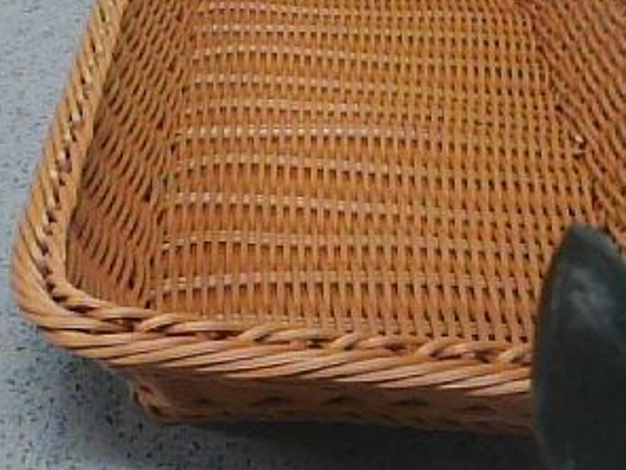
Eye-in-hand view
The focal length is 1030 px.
1. Could you estimate how far the brown wicker basket at 436,344 is from the camera?
27.8 cm
2. What's the depth of point 426,109 in this frame?
45.6 cm
3. Of point 102,420 and point 377,134, which is a longer way from the camera?
point 377,134
4. From the camera, how far is point 620,227?
40.1 cm
5. Tell me the distance between the camera and point 485,291.
37.7 cm
6. Depth estimate for point 81,365, please.
34.6 cm
